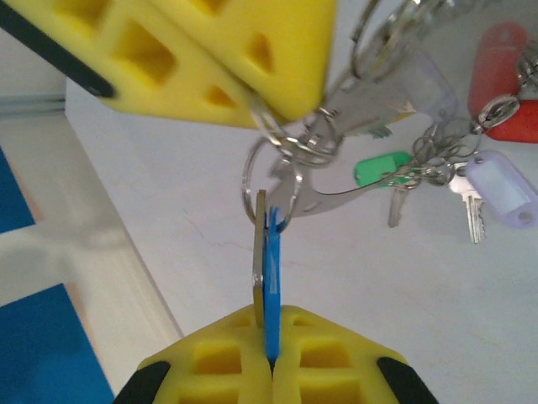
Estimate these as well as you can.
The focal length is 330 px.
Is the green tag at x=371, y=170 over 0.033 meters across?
no

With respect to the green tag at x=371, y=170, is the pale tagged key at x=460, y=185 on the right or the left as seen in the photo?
right

